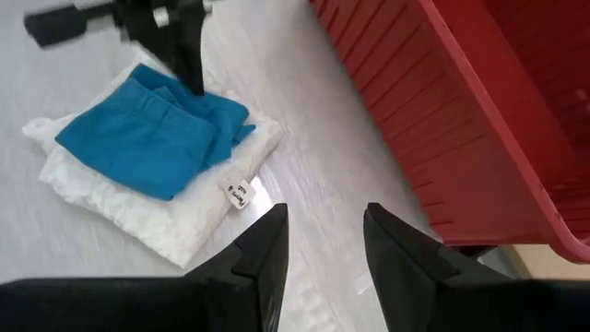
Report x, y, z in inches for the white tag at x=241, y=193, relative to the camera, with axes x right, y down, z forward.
(-3.2, 1.5, 17.3)
